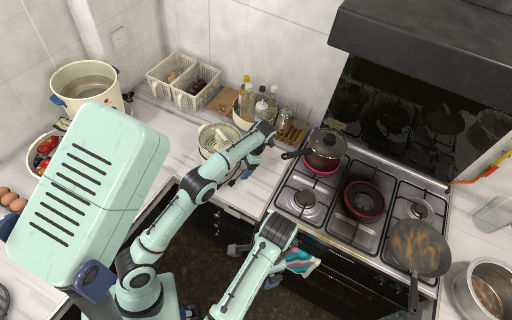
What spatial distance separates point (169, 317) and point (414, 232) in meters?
1.001

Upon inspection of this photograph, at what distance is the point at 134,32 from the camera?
1477 mm

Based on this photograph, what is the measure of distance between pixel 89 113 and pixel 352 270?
4.072ft

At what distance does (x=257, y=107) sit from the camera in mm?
1409

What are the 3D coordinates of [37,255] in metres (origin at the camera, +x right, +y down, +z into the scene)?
(-0.253, 0.111, 0.348)

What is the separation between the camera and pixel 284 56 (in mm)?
1402

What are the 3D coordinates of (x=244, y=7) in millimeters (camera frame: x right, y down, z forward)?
(-51, -671, 1323)

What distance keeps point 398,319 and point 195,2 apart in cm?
215.6

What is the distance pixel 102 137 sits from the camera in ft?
1.181

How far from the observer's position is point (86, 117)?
14.45 inches

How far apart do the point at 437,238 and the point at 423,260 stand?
12.0cm

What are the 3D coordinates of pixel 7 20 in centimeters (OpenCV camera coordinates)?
(-88.7, -49.8, 107.2)

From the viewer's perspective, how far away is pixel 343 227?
1272 mm

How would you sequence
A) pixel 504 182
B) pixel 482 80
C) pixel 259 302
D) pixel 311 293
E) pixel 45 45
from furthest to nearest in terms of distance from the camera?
pixel 259 302, pixel 311 293, pixel 504 182, pixel 45 45, pixel 482 80

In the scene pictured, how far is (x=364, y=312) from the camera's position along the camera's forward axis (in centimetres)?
155.8

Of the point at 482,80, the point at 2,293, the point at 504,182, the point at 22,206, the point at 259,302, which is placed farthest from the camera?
the point at 259,302

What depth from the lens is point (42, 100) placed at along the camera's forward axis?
4.356 feet

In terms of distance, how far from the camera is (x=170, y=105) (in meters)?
1.596

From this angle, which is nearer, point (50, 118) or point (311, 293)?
point (50, 118)

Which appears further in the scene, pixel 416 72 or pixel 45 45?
pixel 45 45

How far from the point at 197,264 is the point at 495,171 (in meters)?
1.682

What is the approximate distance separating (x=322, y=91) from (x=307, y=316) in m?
1.345

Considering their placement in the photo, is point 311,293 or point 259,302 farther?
point 259,302
